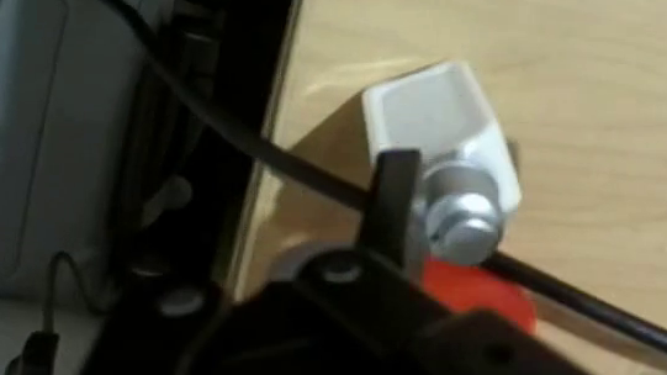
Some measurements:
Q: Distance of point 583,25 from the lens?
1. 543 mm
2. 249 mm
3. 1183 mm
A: 2
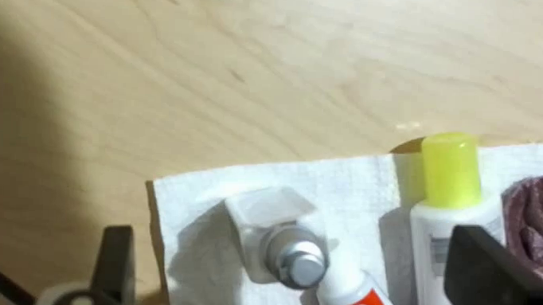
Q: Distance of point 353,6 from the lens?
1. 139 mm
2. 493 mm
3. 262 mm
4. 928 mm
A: 3
